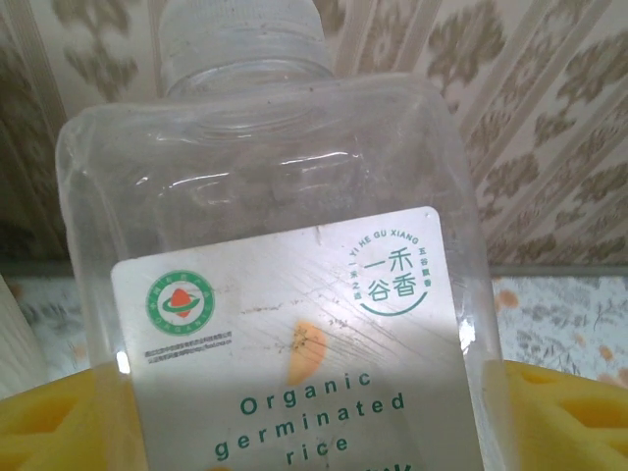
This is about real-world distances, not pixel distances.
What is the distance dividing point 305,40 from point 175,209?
0.073 meters

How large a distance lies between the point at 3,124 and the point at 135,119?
0.279 meters

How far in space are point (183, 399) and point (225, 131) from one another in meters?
0.088

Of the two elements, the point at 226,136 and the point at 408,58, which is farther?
the point at 408,58

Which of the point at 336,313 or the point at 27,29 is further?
the point at 27,29

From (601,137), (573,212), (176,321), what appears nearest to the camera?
(176,321)

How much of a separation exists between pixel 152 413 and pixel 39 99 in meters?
0.331

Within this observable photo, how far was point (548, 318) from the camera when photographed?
53.4 centimetres

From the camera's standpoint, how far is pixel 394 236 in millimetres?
78

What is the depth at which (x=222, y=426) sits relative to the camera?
0.236 feet

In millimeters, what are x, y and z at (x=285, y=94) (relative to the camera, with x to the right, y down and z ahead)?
(-11, -48, 131)

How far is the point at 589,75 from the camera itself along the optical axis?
1.159 feet

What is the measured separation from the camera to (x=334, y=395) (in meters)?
0.076

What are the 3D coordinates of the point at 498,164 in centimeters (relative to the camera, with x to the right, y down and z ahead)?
(20.5, -8.1, 43.0)

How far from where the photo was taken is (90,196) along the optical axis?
11.9 centimetres

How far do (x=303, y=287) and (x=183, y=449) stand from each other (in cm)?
3.7

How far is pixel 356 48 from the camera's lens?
0.305 metres

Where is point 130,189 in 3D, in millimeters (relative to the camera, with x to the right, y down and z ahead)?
(-59, -15, 120)

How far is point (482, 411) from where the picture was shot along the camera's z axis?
77 millimetres

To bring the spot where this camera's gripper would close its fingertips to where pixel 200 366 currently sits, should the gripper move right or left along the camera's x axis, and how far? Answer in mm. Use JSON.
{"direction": "left", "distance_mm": 24}

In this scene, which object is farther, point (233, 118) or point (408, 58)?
point (408, 58)

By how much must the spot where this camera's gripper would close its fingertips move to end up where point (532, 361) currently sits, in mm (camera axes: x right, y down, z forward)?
(272, 126, 389)

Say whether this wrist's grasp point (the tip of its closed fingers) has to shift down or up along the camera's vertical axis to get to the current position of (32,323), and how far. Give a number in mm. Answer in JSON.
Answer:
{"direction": "down", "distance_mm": 54}

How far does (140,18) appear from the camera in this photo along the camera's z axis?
0.872ft

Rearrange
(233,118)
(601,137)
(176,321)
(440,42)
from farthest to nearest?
(601,137)
(440,42)
(233,118)
(176,321)

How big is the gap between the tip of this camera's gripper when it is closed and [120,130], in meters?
0.100

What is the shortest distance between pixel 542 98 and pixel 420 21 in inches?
6.29
